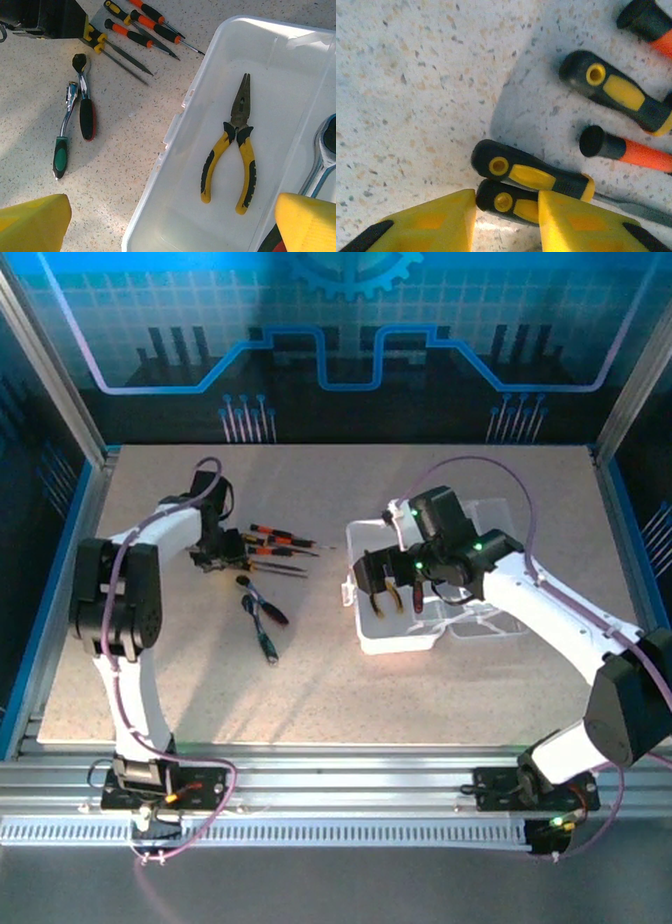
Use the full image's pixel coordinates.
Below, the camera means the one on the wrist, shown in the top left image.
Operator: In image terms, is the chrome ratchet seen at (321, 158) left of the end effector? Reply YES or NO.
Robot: NO
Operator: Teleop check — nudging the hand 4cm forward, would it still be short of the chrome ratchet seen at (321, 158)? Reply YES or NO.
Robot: YES
